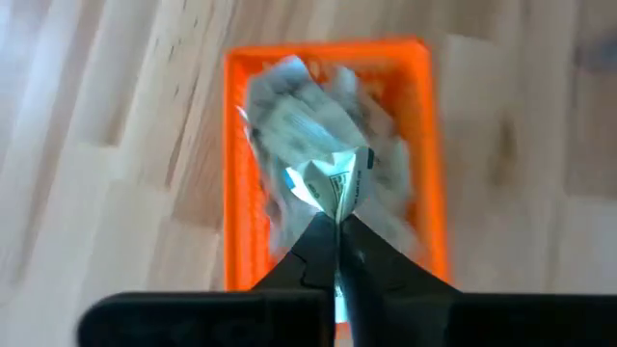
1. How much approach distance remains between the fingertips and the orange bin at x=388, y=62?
Approx. 4.1 in.
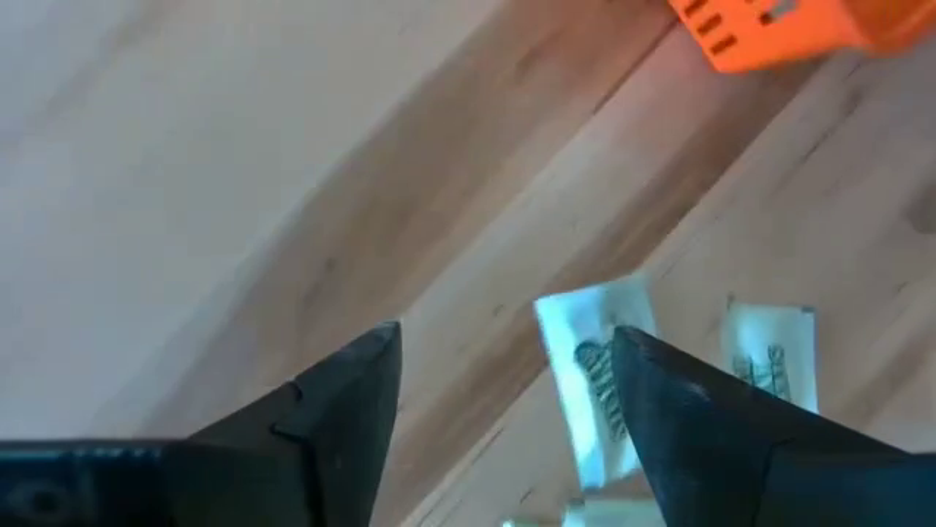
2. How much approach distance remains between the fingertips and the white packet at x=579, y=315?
Approx. 1.5 in.
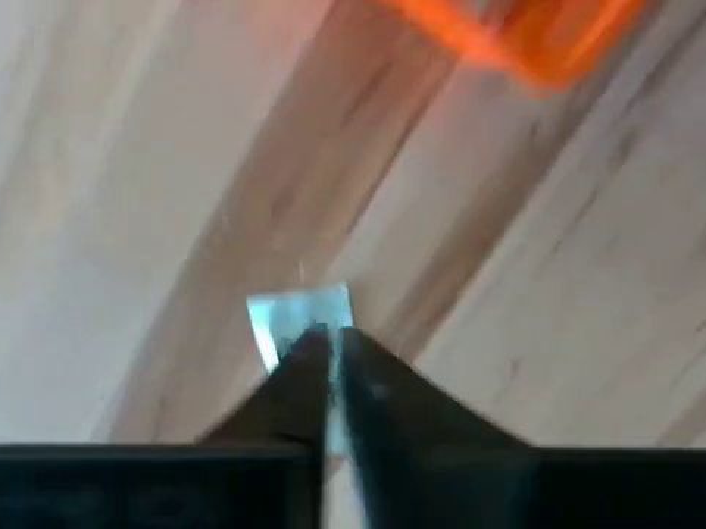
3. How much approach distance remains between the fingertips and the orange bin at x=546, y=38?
Approx. 2.6 in.
